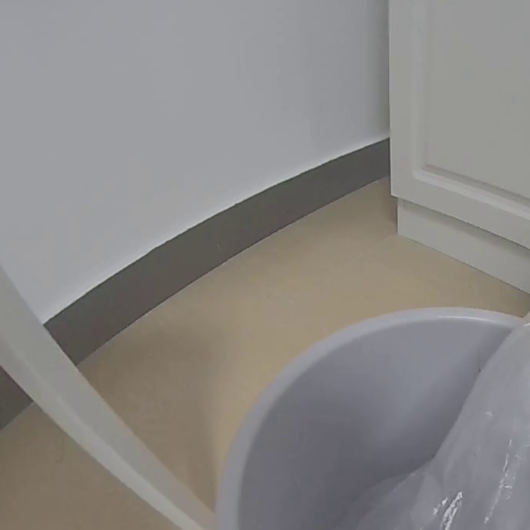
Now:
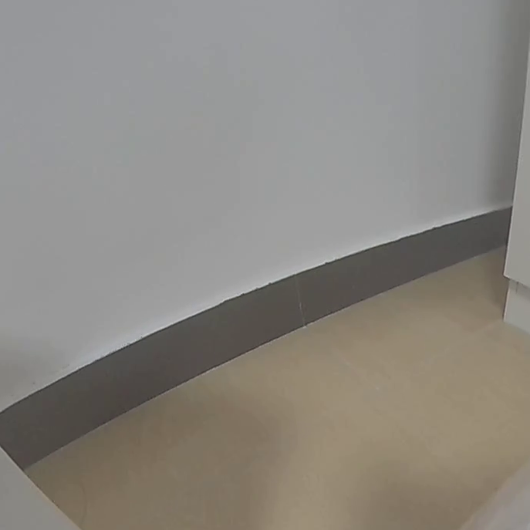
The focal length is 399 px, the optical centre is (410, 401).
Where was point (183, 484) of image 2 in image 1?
[142, 404]
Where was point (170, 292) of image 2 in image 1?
[106, 249]
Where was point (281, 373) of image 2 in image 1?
[210, 304]
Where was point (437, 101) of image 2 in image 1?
[321, 47]
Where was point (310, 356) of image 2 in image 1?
[233, 286]
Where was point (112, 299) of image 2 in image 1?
[57, 263]
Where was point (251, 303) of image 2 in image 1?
[176, 248]
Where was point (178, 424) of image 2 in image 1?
[129, 360]
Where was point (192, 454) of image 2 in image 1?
[146, 380]
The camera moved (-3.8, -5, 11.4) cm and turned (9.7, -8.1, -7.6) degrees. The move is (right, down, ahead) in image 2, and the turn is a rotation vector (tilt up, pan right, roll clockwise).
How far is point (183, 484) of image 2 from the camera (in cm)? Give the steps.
Same point in image 1: (142, 404)
Lens distortion: too large to triangulate
Depth ≈ 41.7 cm
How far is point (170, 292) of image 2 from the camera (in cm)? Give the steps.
Same point in image 1: (106, 249)
Lens distortion: too large to triangulate
Depth ≈ 47.6 cm
